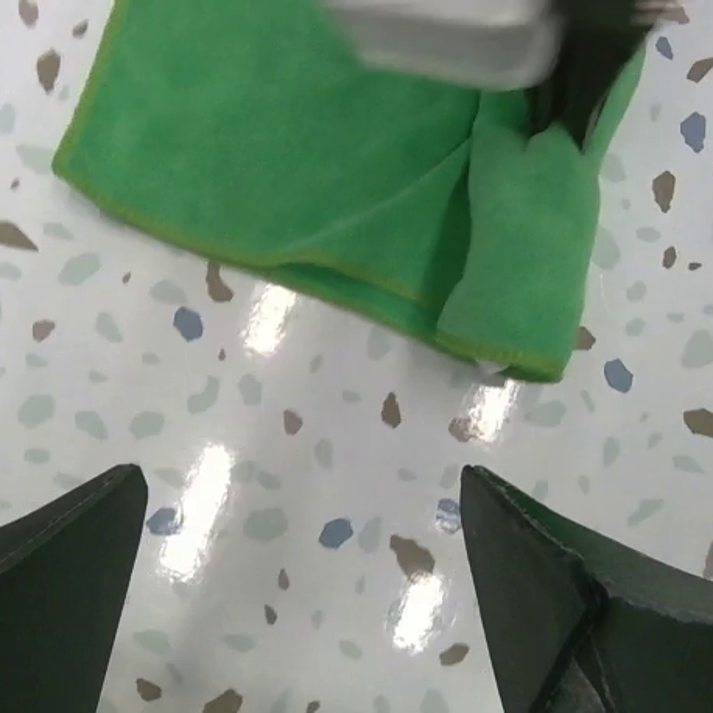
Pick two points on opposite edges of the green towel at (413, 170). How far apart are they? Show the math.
True size: about 22.7 cm
Edge pixels: (85, 90), (597, 216)
Size in pixels = sqrt((597 - 85)^2 + (216 - 90)^2) = 527 px
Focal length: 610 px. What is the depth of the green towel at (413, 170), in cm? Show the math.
Depth = focal length * true size / size in pixels = 610 * 22.7 / 527 = 26.3 cm
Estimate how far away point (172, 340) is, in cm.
27.2
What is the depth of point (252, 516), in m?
0.269
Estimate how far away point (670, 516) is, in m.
0.273
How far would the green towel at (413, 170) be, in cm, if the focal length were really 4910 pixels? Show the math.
Depth = focal length * true size / size in pixels = 4910 * 22.7 / 527 = 211.5 cm
